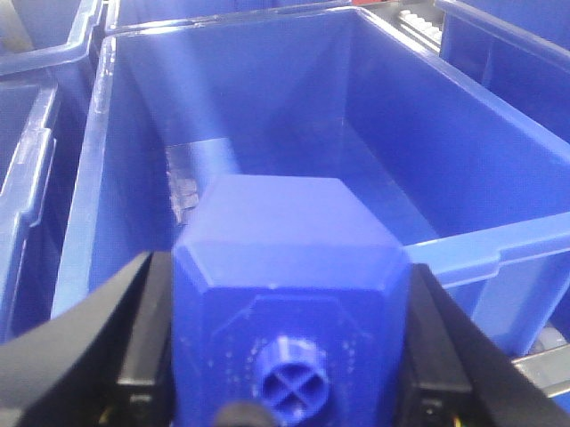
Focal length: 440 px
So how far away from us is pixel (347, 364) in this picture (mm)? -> 75 mm
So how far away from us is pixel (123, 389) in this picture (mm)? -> 75 mm
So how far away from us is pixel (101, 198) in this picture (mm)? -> 307 mm
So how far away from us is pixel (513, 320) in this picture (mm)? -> 328 mm
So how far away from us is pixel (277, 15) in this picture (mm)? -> 603 mm
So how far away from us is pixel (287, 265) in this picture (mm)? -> 74 mm
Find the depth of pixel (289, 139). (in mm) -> 669 mm
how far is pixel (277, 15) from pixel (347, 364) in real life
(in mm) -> 594 mm
